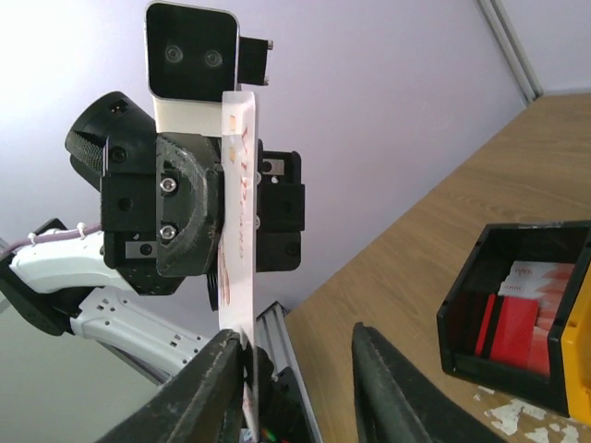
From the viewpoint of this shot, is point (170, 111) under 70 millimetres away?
no
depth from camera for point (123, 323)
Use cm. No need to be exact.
45 centimetres
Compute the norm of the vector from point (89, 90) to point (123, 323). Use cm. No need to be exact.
40 centimetres
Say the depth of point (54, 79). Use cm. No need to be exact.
59 centimetres
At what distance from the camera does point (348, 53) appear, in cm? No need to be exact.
69 centimetres
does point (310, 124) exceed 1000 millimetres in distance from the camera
no
